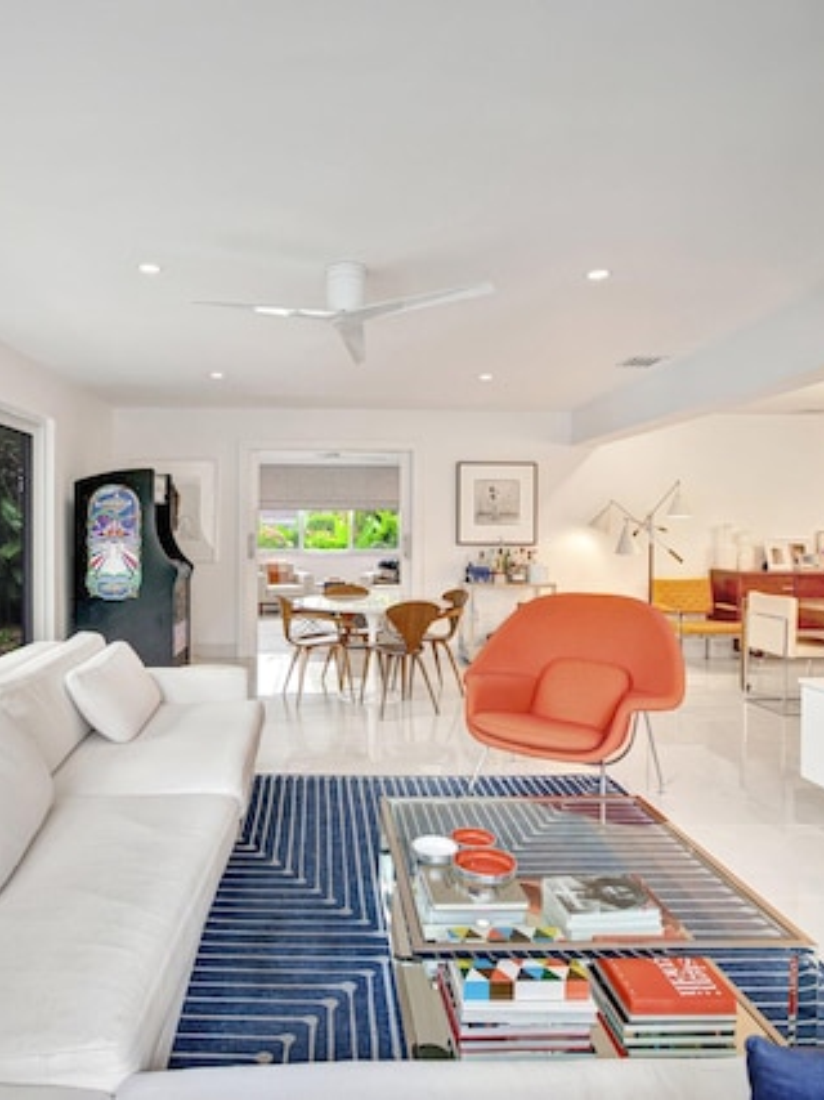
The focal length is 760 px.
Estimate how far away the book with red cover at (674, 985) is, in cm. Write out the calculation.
Endpoints: (606, 988), (735, 990)
Physical size: about 25.2 cm
Size in pixels = sqrt((735 - 606)^2 + (990 - 988)^2) = 129 px
Distance = focal length * physical size / size in pixels = 760 * 25.2 / 129 = 148.5 cm
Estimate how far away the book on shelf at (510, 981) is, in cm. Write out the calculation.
Endpoints: (449, 983), (589, 983)
Physical size: about 27.0 cm
Size in pixels = 589 - 449 = 140 px
Distance = focal length * physical size / size in pixels = 760 * 27.0 / 140 = 146.6 cm
